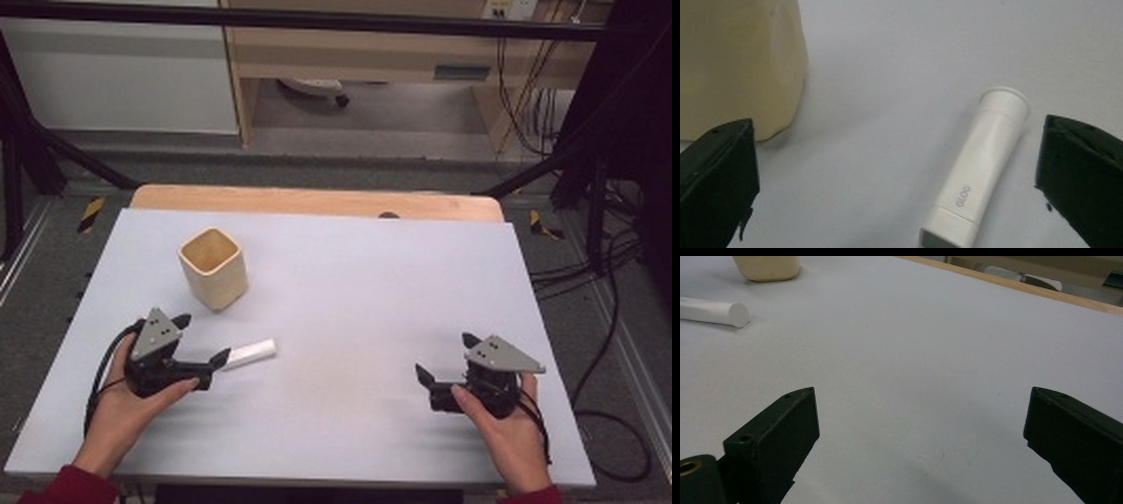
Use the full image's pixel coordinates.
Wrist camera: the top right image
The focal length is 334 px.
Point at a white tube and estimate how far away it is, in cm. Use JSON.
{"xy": [978, 166], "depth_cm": 14.6}
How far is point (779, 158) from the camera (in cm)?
18.2
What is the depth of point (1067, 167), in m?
0.08
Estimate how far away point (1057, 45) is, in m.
0.24
